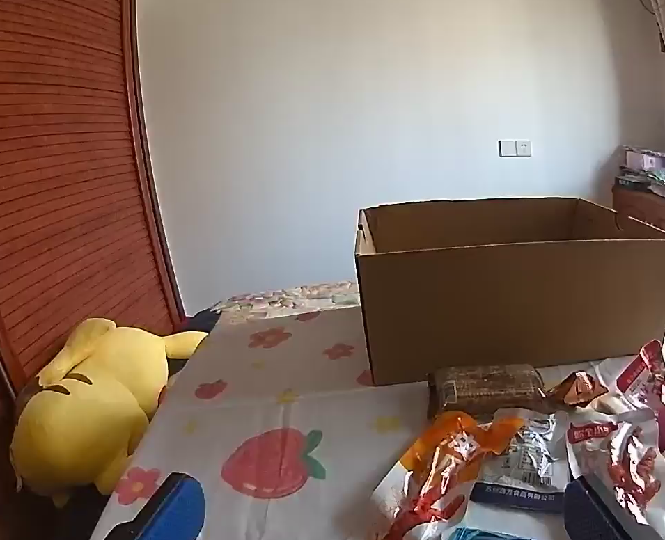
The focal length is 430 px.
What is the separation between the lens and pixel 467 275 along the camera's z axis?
328 millimetres

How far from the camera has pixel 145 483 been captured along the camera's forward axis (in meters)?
0.278

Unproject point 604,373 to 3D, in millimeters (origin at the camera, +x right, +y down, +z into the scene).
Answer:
(243, 84, 320)

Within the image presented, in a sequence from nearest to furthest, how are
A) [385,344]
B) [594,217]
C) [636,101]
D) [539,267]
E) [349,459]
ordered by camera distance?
1. [349,459]
2. [539,267]
3. [385,344]
4. [594,217]
5. [636,101]

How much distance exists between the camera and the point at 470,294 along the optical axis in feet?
1.093

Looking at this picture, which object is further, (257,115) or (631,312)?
(257,115)

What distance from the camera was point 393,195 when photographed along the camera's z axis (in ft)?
6.874

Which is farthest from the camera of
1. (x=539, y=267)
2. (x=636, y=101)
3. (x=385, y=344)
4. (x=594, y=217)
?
(x=636, y=101)

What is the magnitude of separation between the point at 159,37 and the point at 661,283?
238.3 centimetres

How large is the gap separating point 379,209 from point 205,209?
5.877ft

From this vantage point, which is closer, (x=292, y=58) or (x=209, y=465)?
(x=209, y=465)

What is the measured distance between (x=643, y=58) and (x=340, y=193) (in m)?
1.881

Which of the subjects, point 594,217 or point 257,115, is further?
point 257,115

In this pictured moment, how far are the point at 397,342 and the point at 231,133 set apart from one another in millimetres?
1945

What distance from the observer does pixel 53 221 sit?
77.1cm

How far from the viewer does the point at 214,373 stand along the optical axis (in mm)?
440

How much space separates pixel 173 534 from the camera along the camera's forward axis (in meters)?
0.080

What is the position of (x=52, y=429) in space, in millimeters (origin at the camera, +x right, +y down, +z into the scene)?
(-410, 201, 488)

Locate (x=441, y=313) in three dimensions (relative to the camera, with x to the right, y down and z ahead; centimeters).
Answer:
(8.8, 3.5, 34.1)

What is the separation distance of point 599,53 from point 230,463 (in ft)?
8.098

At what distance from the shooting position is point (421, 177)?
81.06 inches

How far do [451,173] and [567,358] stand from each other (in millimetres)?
1825

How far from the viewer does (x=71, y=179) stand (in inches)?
33.06
